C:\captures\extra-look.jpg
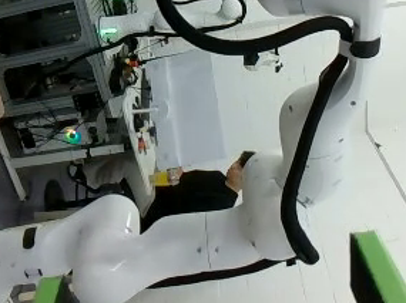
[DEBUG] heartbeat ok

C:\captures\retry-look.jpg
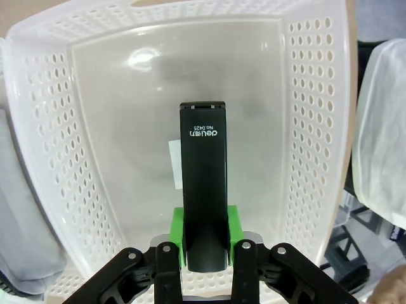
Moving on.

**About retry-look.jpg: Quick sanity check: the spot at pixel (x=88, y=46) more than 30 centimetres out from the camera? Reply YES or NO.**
NO

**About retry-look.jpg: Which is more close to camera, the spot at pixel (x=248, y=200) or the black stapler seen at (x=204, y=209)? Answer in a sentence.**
The nearer to the camera, of the spot at pixel (x=248, y=200) and the black stapler seen at (x=204, y=209), is the black stapler seen at (x=204, y=209).

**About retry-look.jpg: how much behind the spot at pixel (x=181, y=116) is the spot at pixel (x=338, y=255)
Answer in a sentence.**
The camera's distance to the spot at pixel (x=338, y=255) is greater than its distance to the spot at pixel (x=181, y=116) by 134 centimetres.

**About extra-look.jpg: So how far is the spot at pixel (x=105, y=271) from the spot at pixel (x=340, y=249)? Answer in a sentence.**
The estimated distance from the spot at pixel (x=340, y=249) to the spot at pixel (x=105, y=271) is 252 centimetres.

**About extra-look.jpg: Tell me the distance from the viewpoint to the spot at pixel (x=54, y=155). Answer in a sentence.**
As far as I can tell, the spot at pixel (x=54, y=155) is 260 centimetres from the camera.

